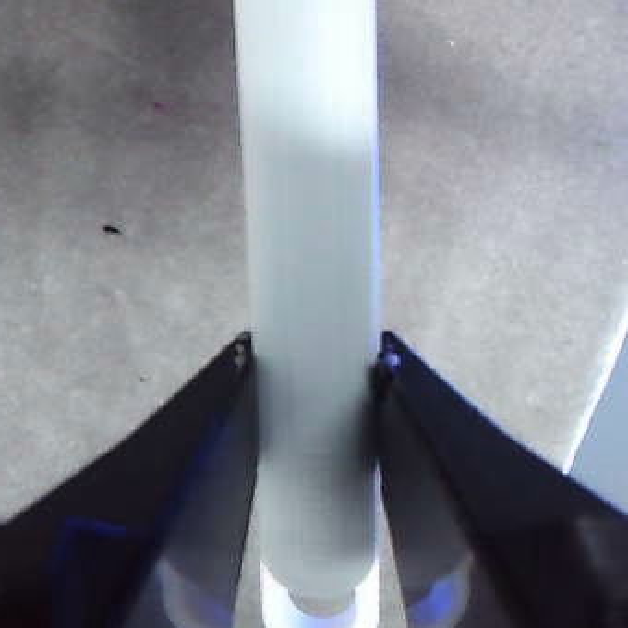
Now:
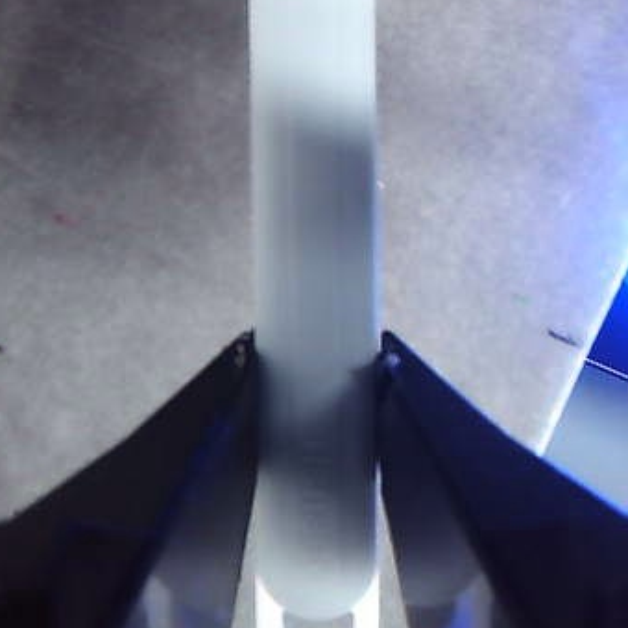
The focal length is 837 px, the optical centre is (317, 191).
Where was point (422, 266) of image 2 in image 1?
[500, 121]
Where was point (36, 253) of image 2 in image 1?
[140, 139]
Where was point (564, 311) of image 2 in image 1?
out of view
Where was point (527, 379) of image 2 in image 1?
[615, 226]
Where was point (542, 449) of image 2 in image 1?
out of view
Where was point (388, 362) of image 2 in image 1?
on the gripper
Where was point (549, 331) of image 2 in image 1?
out of view
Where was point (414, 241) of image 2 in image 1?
[490, 95]
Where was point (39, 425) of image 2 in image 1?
[156, 298]
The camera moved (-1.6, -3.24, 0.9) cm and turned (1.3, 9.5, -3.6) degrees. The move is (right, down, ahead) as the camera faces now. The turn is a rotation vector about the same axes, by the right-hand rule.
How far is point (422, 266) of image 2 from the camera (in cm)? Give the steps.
In image 1: (500, 121)
Lens distortion: small
Without the rotation = (500, 121) rotated by (-1.3, -9.5, 3.6) degrees = (362, 149)
Parallax in y = 149 - 266 = -117 px
Pixels from centre = 149 - 191 = -42 px
Depth = (focal length * move down - pixels from centre * move ahead) / parallax = (837 * (-3.24) - (-42) * 0.9) / (-117) = (-2711.88 - (-37.8)) / (-117) = -2674.08 / (-117) = 22.9 cm
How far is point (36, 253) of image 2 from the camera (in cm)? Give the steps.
In image 1: (140, 139)
Lens distortion: small
Without the rotation = (140, 139) rotated by (-1.3, -9.5, 3.6) degrees = (-8, 140)
Parallax in y = 140 - 253 = -113 px
Pixels from centre = 140 - 191 = -51 px
Depth = (focal length * move down - pixels from centre * move ahead) / parallax = (837 * (-3.24) - (-51) * 0.9) / (-113) = (-2711.88 - (-45.9)) / (-113) = -2665.98 / (-113) = 23.6 cm
